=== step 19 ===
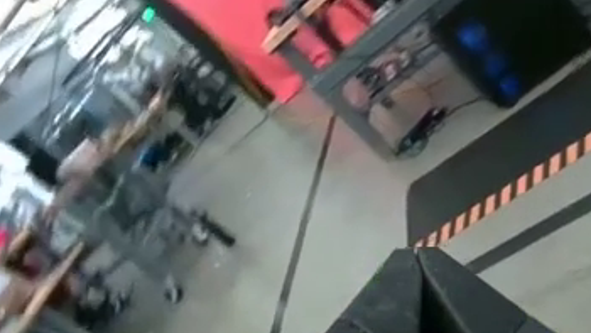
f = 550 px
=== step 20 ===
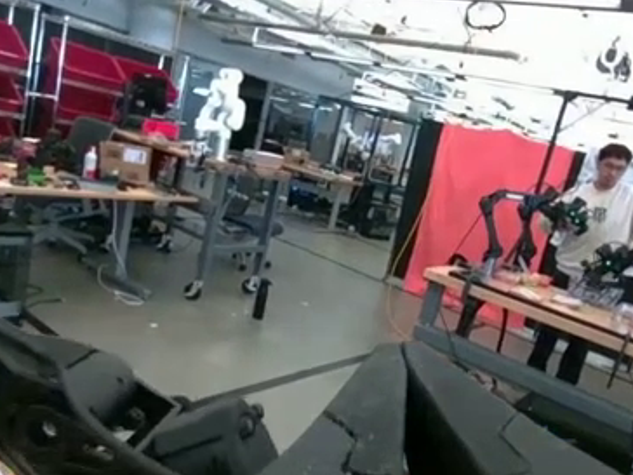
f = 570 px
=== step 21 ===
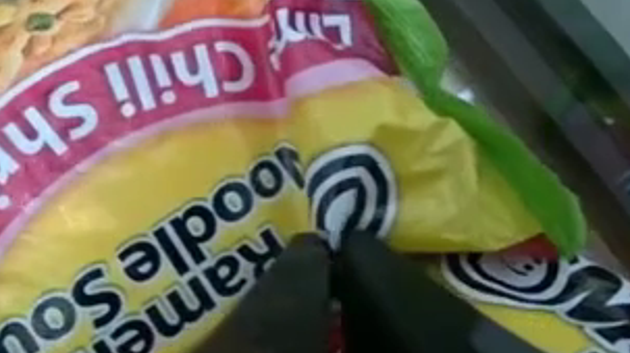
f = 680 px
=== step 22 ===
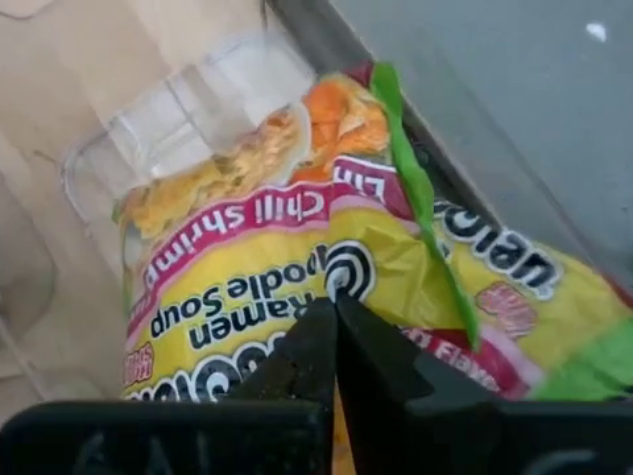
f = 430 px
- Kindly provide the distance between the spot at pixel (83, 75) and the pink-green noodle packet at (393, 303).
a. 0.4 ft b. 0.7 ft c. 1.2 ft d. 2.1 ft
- b.
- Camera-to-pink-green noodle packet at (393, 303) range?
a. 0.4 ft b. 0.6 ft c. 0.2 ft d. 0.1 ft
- a.
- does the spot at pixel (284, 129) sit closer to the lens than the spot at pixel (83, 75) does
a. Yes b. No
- a.
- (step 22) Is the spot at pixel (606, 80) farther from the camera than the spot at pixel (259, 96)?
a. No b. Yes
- b.
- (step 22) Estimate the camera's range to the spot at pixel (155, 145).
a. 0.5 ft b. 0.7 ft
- b.
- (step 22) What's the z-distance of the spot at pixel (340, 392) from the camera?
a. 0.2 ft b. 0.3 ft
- b.
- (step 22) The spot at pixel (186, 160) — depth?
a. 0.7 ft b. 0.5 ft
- a.
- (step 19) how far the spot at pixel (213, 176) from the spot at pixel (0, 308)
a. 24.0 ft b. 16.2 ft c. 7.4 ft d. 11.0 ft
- c.
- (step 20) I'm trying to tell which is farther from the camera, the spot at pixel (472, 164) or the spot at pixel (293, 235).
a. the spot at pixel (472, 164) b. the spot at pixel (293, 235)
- b.
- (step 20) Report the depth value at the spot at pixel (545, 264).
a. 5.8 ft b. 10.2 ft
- b.
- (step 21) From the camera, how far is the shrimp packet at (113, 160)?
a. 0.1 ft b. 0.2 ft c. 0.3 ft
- c.
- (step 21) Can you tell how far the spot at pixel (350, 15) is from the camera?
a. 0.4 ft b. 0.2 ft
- a.
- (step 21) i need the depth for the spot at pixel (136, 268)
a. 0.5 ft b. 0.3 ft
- b.
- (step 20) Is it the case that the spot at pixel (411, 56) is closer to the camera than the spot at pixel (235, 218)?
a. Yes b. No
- b.
